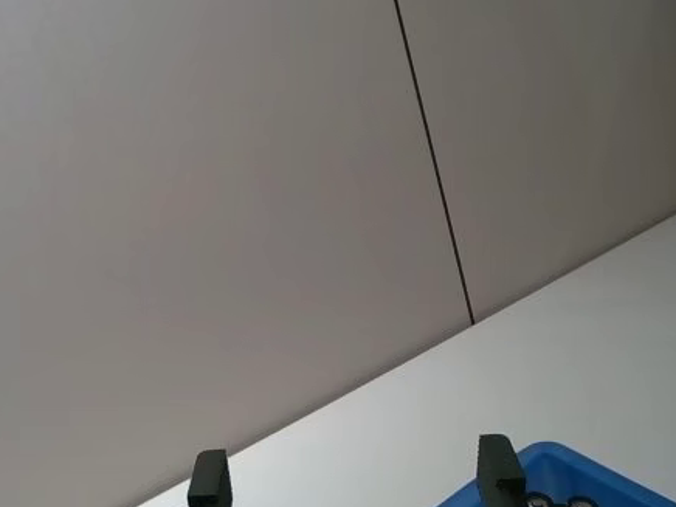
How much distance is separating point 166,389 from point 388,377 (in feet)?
0.705

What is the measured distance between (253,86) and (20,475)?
0.367 m

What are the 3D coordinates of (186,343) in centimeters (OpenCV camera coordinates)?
(-13.0, 7.7, 52.2)

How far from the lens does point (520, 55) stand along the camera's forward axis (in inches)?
25.17

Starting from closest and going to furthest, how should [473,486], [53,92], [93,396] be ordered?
[473,486] → [53,92] → [93,396]

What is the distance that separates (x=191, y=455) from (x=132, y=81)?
0.323 metres

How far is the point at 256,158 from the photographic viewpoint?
1.738 ft

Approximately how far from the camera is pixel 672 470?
403 millimetres

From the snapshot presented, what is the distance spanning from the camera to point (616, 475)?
1.041ft

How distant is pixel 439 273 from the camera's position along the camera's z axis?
25.21 inches

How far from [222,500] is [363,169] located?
0.442 meters

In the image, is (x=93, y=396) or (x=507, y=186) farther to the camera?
(x=507, y=186)

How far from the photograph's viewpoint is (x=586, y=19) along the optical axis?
670 mm

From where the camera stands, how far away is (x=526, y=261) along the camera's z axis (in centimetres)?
69.3

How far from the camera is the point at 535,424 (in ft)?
1.579

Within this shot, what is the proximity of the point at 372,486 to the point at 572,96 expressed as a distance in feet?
1.552

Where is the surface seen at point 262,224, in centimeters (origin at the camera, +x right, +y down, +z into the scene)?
(-6.7, -2.6, 54.1)

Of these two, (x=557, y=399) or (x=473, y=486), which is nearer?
(x=473, y=486)

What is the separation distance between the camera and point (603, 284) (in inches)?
26.16

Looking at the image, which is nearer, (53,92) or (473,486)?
(473,486)

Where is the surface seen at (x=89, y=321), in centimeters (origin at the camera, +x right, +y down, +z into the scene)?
(-19.8, 5.4, 48.1)

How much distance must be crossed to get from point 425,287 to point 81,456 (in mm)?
358

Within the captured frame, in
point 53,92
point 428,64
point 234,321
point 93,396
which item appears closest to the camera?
point 53,92
